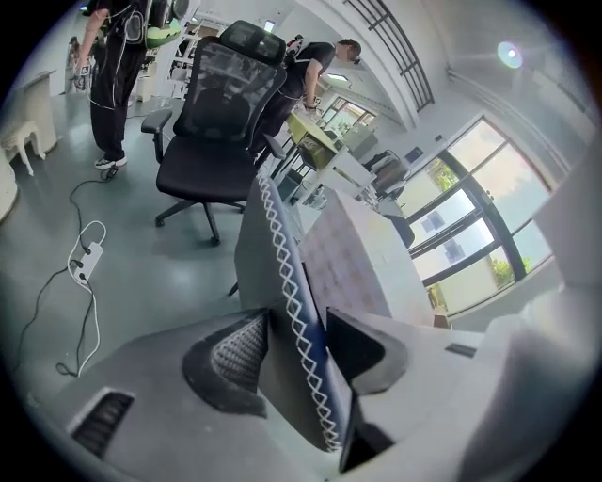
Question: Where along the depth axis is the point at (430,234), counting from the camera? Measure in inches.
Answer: The camera is 105.0 inches from the point at (430,234).

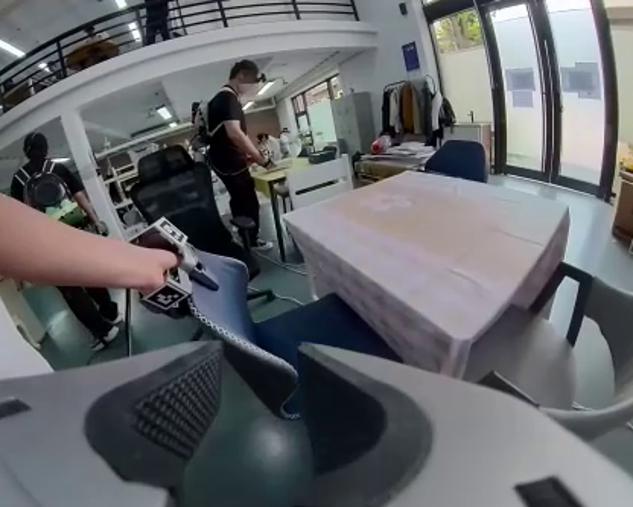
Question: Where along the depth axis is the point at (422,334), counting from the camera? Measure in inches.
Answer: The camera is 14.8 inches from the point at (422,334).

